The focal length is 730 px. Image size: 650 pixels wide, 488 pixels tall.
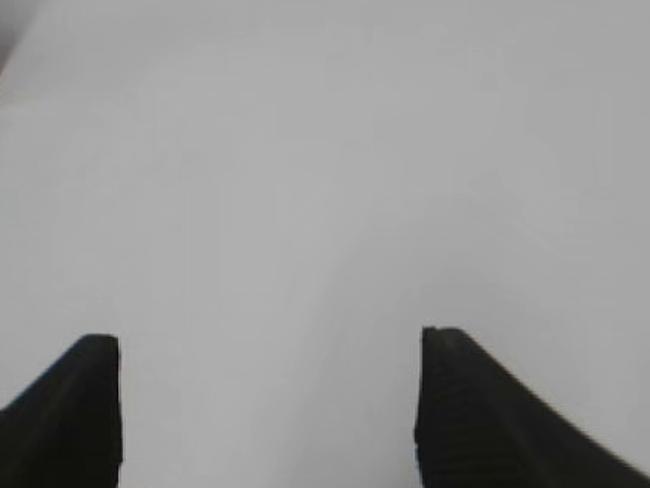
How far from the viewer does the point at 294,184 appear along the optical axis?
0.444 m

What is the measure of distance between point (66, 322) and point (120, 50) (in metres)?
0.216

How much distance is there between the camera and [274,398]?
0.365 m

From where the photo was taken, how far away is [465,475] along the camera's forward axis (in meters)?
0.100

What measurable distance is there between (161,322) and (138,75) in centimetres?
19.4

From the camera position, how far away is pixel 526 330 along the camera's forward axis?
1.300ft

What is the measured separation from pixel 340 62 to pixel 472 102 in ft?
0.308

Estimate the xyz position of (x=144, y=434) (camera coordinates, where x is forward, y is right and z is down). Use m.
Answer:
(0.350, -0.086, 0.091)

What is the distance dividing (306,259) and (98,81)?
0.199m

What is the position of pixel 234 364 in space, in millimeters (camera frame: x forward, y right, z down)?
(374, -46, 62)

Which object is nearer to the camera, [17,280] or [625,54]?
[17,280]

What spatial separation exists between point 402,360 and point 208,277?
4.46 inches

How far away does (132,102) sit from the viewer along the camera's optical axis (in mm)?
477

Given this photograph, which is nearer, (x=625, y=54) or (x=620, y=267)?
(x=620, y=267)

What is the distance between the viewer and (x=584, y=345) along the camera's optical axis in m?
0.393

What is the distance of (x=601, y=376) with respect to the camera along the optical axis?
0.383m

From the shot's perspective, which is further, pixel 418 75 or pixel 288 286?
pixel 418 75

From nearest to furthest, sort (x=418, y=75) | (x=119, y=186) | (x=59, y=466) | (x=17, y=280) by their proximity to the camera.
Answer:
(x=59, y=466) < (x=17, y=280) < (x=119, y=186) < (x=418, y=75)

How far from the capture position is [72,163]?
0.445 metres

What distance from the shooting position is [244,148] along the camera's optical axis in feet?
1.505

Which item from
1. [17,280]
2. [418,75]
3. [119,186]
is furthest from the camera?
[418,75]

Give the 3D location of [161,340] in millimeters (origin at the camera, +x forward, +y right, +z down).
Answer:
(379, -85, 50)
